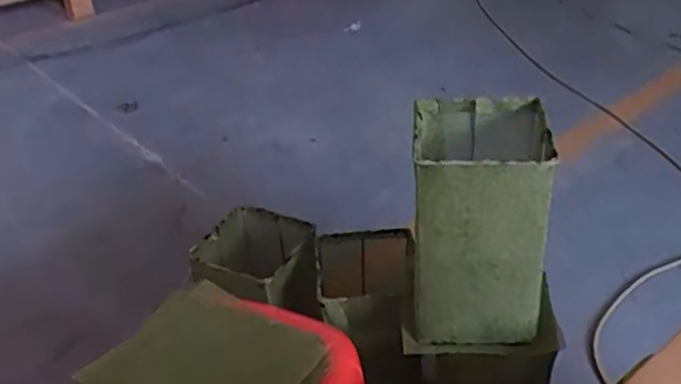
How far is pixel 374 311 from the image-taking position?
89.1cm

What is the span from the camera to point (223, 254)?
104.6 cm

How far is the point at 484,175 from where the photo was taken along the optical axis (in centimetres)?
67.5

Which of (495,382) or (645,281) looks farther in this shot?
(645,281)

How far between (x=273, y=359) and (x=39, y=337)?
2.196ft

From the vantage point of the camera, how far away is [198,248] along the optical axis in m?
1.021

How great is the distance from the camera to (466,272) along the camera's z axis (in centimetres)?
74.7

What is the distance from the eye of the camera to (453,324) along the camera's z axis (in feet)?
2.599

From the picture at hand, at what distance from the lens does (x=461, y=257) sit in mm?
736

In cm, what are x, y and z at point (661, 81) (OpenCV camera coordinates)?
(92.0, -31.6, 196.5)

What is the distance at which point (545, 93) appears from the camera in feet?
5.717

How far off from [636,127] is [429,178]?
123.4cm

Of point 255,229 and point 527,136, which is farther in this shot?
point 255,229

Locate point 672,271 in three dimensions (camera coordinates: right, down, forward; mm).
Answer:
(612, 147, 1262)

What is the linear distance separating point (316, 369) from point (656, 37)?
1816mm

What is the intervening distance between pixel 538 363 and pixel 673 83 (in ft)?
4.569

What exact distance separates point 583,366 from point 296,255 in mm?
481

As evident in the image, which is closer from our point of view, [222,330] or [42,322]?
[222,330]

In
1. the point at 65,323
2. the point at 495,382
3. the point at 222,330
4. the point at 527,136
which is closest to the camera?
the point at 222,330

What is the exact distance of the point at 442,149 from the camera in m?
0.831

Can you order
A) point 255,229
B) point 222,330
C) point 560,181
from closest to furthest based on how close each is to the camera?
1. point 222,330
2. point 255,229
3. point 560,181

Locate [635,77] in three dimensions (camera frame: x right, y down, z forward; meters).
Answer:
(0.854, -0.331, 1.984)

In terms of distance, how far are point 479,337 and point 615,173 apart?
2.978 feet
